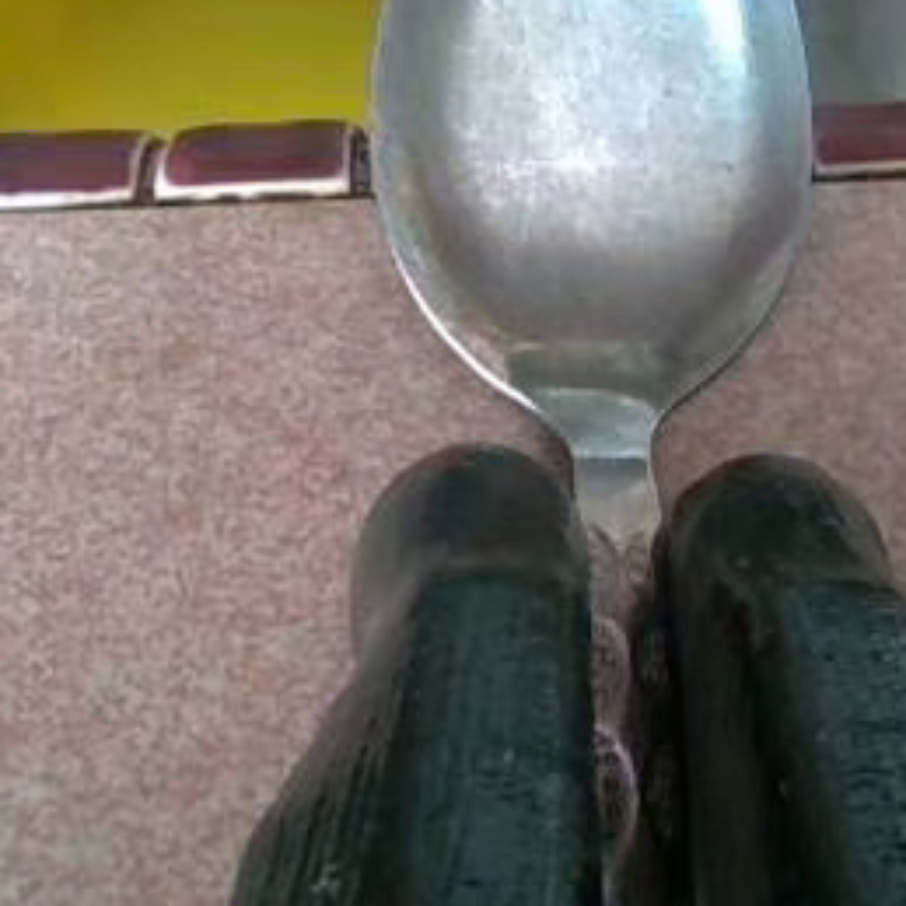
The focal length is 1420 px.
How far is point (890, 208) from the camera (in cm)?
11.8
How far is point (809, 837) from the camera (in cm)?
6.3
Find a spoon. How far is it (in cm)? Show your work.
Position in the image: (592, 120)
Edges: (376, 152), (809, 152)
Size in the image = 809 − 376 = 433 px
Real size ≈ 3.8 cm
Distance = focal length × real size ÷ size in the image = 1420 × 3.8 ÷ 433 = 12.5 cm
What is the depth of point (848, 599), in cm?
8.2
